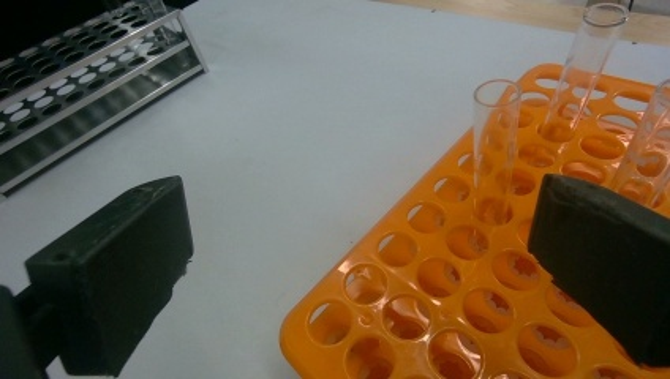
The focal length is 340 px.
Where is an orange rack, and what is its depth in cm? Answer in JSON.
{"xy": [438, 303], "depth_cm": 13.9}
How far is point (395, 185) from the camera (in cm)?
24.7
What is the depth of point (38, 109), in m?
0.330
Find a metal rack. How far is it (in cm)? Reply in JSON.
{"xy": [131, 59], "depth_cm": 36.4}
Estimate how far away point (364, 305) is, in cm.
14.4
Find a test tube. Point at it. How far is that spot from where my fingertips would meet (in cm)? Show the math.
Where the fingertips would meet: pixel (361, 215), depth ≈ 11.2 cm
Test tube: pixel (557, 128), depth ≈ 19.0 cm
Ahead = object depth - fingertip depth = 19.0 - 11.2 = 7.8 cm
Right of the fingertips ≈ 11.5 cm
Down from the fingertips ≈ -4.3 cm
Distance = sqrt(ahead^2 + right^2 + down^2) = sqrt(7.8^2 + 11.5^2 + (-4.3)^2) = 14.5 cm
